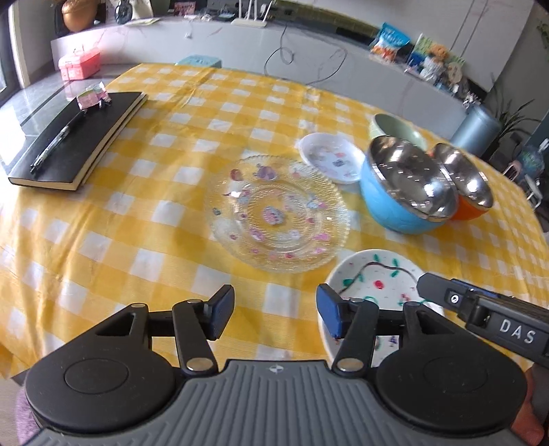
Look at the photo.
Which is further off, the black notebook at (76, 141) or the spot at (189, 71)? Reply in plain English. Checking the black notebook at (76, 141) against the spot at (189, 71), the farther from the camera turns out to be the spot at (189, 71).
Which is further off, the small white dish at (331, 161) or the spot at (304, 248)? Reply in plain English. Checking the small white dish at (331, 161) against the spot at (304, 248), the farther from the camera turns out to be the small white dish at (331, 161).
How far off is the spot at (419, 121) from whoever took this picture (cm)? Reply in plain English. Along the camera's viewing axis, the spot at (419, 121) is 142.2 centimeters out.
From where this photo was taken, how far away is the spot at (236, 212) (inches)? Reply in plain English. The camera is separated from the spot at (236, 212) by 10.4 inches.
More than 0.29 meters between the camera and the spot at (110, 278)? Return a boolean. false
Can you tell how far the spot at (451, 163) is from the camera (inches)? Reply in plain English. The spot at (451, 163) has a depth from the camera of 13.1 inches.
